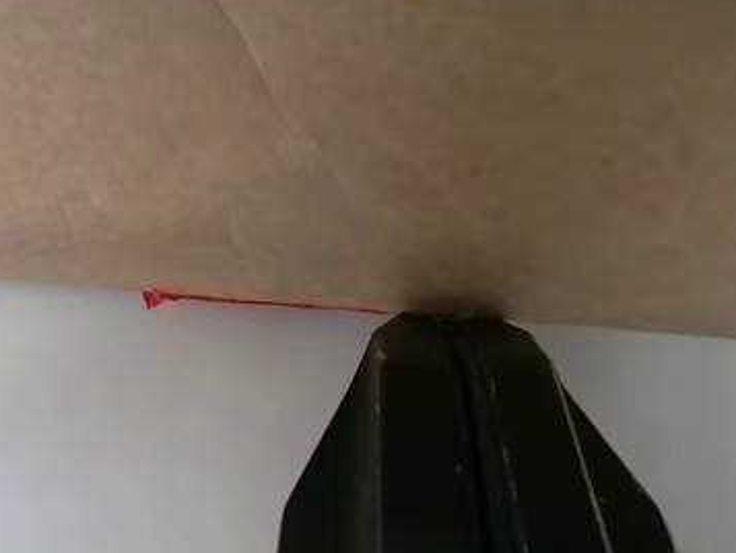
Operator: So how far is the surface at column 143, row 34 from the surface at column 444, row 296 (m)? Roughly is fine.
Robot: I get 0.04 metres.
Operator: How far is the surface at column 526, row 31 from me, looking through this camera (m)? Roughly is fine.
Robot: The depth is 0.05 metres.
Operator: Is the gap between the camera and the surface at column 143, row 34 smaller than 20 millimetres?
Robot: No
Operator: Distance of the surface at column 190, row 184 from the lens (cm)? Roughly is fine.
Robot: Estimated at 7 centimetres.
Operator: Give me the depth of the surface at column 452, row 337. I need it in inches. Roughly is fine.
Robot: That's 3 inches.
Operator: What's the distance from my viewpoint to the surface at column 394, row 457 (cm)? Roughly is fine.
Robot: I'd say 6 centimetres.
